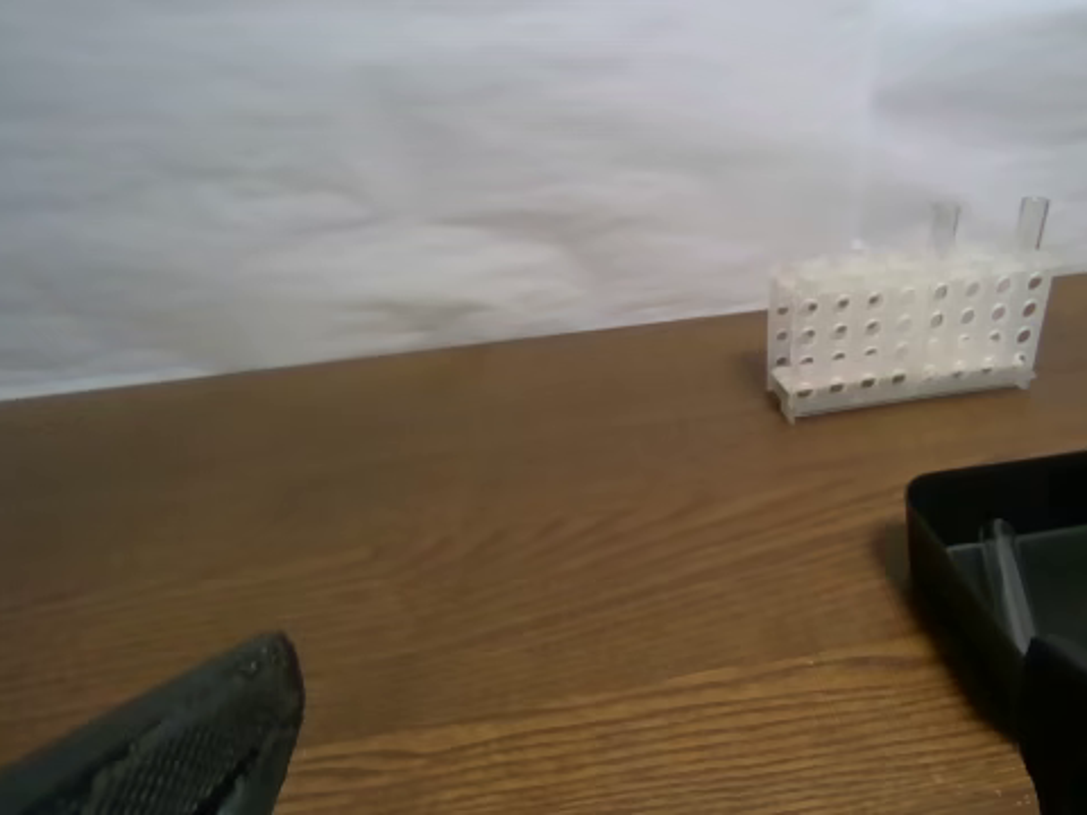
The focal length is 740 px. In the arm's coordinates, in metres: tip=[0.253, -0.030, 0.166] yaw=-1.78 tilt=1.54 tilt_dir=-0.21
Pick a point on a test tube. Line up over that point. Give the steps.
Test tube: at (997, 539)
Where the gripper would land: below the image
Gap right in the image ≈ 0.149 m
Gap up in the image ≈ 0.231 m
Image right, in the arm's axes = (cos(yaw), sin(yaw)) = (cos(-1.78), sin(-1.78)) = (-0.208, -0.978)
Image up, in the arm's axes = (-sin(yaw), cos(yaw)) = (0.978, -0.208)
Move = gap right × image right + gap up × image up = 0.149 × (-0.208, -0.978) + 0.231 × (0.978, -0.208) = (0.195, -0.194) m
Goal = tip + move = (0.253, -0.030) + (0.195, -0.194) = (0.448, -0.224) m
Distance to move = √(0.195² + (-0.194)²) = 0.275 m
Lined up already (within 0.02 m)? 0.275 ≥ 0.02, so no
